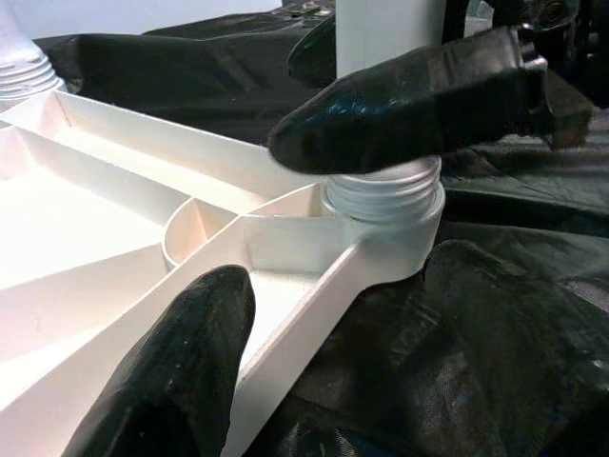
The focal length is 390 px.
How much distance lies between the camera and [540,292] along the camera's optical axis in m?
0.068

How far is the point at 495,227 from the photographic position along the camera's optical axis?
192 mm

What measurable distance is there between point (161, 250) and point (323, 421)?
0.083m

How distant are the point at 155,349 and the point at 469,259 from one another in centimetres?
6.6

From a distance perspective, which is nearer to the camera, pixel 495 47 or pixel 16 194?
pixel 495 47

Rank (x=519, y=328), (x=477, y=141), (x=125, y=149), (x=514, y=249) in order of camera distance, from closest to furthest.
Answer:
(x=519, y=328) < (x=477, y=141) < (x=514, y=249) < (x=125, y=149)

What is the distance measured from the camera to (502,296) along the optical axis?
0.235ft

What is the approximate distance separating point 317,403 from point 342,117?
3.52 inches

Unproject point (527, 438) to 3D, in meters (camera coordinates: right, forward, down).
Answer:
(0.034, 0.060, 0.032)

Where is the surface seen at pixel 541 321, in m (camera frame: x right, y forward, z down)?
(0.038, 0.063, 0.015)

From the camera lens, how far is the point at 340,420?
120 mm

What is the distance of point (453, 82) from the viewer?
8.3cm

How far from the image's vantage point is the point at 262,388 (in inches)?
4.26

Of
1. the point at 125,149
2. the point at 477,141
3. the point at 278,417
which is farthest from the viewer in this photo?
the point at 125,149

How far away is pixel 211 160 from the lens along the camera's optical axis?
223 millimetres

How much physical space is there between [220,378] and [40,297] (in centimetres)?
10.1

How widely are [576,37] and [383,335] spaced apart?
0.109 m

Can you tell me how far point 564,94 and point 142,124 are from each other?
0.753ft

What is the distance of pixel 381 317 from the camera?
152mm

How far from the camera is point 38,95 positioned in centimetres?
27.8

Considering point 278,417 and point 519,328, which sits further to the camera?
point 278,417

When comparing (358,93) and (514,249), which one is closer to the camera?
(358,93)

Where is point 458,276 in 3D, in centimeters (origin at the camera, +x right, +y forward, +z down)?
(3.3, 8.6, 1.1)
